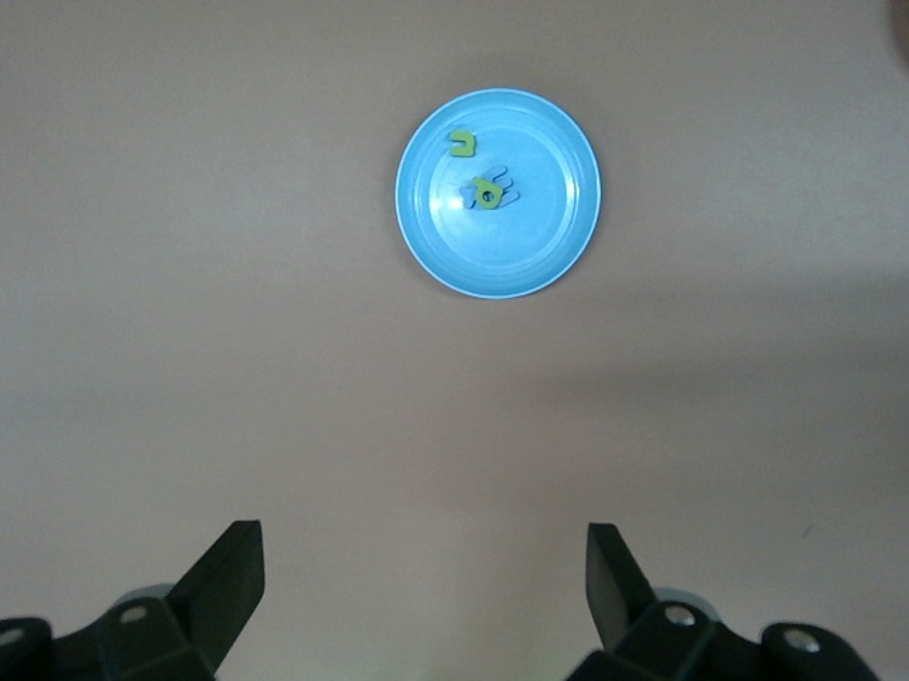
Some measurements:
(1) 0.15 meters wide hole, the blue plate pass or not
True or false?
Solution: false
